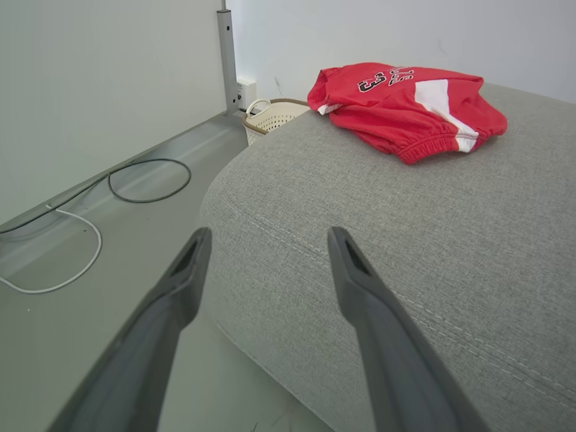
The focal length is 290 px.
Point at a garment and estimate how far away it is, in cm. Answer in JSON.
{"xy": [416, 111], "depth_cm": 26.8}
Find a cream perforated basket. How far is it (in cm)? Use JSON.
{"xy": [282, 110], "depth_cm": 86.0}
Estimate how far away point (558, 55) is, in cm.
47.0
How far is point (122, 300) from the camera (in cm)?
52.7
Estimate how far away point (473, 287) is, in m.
0.184
